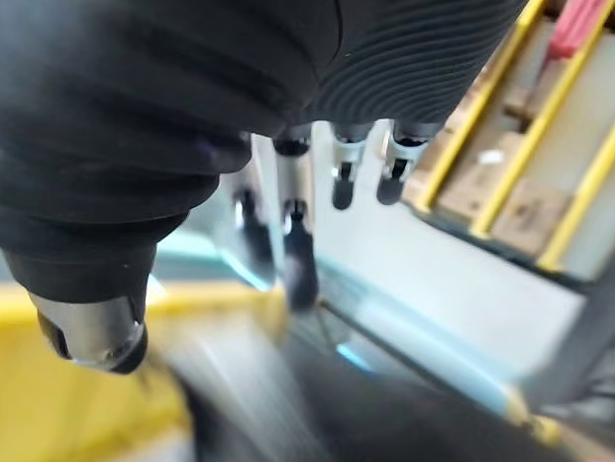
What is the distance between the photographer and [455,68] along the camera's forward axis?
8.0cm

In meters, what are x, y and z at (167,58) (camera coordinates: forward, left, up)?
(0.043, 0.020, 0.025)

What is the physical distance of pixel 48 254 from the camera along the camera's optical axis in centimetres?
6.1

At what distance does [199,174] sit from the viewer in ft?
0.207

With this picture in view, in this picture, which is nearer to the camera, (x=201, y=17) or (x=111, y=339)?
(x=201, y=17)

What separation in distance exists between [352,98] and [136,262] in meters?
0.077

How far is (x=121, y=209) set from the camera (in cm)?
5.9

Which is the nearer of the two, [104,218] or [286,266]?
[104,218]

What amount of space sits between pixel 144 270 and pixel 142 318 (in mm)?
27

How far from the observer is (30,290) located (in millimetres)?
78

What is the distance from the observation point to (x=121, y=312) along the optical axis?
9.1 centimetres

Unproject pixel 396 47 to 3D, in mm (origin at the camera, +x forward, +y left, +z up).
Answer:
(70, -20, 42)

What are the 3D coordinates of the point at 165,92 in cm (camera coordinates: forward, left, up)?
(4.6, 2.2, 2.1)

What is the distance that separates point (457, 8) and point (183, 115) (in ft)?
0.202

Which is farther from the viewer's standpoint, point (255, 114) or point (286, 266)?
point (286, 266)

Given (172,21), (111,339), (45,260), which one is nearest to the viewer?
(172,21)

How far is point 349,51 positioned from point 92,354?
0.124 m

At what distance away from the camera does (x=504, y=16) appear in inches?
2.68

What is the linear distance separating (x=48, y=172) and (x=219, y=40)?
0.116 ft

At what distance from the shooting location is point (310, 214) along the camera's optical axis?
149 millimetres

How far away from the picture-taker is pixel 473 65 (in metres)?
0.081

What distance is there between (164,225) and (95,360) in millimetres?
68

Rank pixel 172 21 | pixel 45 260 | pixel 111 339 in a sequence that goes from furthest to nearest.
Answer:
1. pixel 111 339
2. pixel 45 260
3. pixel 172 21
